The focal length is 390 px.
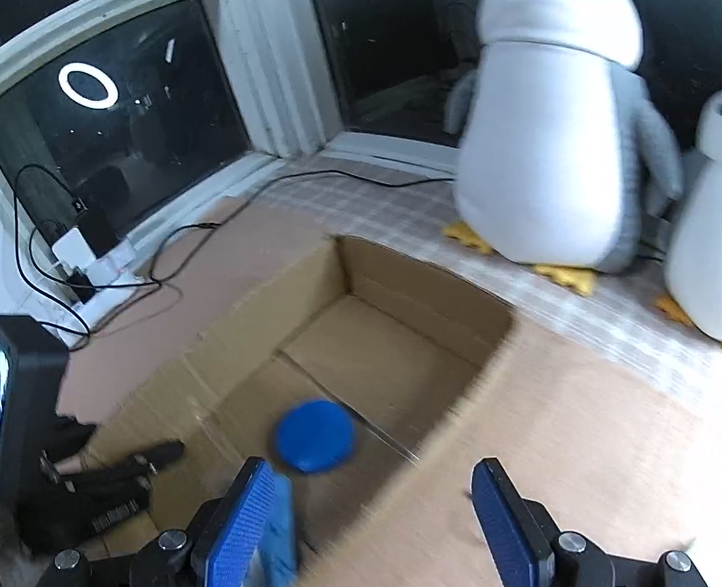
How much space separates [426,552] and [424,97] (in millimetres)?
510

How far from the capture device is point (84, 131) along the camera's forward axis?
1.313ft

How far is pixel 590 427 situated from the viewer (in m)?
0.21

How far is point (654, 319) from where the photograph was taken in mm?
262

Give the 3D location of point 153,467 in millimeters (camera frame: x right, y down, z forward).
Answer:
(-137, 107, 206)

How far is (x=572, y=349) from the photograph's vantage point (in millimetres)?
257

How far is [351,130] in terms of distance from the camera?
1.978 ft

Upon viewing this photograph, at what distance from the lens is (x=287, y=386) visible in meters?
0.28

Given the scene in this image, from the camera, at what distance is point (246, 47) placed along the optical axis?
484mm

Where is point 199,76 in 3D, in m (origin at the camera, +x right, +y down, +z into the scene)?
(-0.247, -0.351, 0.498)

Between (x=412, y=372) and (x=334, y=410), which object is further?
(x=412, y=372)

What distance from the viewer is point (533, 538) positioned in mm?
64

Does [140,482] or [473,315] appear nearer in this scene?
[140,482]

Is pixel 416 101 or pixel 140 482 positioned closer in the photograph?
pixel 140 482

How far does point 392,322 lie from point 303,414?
10.3 centimetres

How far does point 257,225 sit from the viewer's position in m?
0.47

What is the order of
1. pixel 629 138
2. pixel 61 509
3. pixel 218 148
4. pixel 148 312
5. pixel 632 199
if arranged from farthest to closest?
pixel 218 148 → pixel 148 312 → pixel 632 199 → pixel 629 138 → pixel 61 509

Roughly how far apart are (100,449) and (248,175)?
0.49m

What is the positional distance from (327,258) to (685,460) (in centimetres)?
30.9

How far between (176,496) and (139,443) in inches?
1.89

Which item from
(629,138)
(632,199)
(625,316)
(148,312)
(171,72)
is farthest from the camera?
(171,72)

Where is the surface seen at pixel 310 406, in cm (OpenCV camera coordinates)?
(-3.3, 7.4, 24.5)

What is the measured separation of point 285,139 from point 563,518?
621 millimetres
